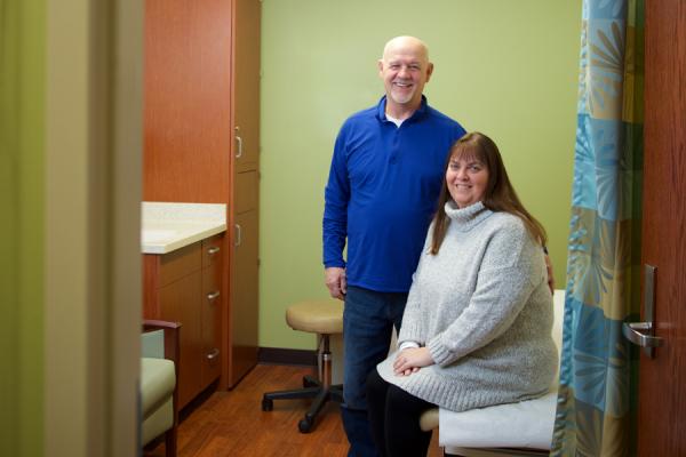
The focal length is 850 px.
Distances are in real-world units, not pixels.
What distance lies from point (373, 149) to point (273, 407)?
5.46ft

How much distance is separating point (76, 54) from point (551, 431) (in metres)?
1.83

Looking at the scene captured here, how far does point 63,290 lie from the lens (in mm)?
861

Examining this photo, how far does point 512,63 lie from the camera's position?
4461 mm

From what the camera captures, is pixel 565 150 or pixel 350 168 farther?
pixel 565 150

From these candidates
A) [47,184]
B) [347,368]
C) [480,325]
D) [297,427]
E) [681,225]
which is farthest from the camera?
[297,427]

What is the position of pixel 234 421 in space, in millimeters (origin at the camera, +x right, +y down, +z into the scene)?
(-490, 874, 3879)

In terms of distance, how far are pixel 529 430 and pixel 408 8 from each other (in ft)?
9.11

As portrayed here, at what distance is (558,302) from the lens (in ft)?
11.5

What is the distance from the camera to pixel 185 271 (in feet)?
12.5

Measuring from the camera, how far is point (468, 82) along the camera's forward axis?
14.8 feet

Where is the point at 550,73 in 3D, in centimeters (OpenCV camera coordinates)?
(108, -80, 443)

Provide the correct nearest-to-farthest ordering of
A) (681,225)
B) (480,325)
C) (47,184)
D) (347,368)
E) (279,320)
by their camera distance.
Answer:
(47,184), (681,225), (480,325), (347,368), (279,320)

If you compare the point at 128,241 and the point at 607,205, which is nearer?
the point at 128,241

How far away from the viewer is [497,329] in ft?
8.02

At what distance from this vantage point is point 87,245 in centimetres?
85

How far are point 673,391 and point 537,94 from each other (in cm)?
324

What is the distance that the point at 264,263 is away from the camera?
477cm

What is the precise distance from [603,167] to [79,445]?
1112mm

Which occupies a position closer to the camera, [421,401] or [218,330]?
[421,401]

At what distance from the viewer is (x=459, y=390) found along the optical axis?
8.04ft

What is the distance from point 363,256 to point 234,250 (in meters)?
1.52

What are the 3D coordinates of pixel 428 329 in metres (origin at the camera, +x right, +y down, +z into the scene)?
(0.26, 0.31, 2.66)
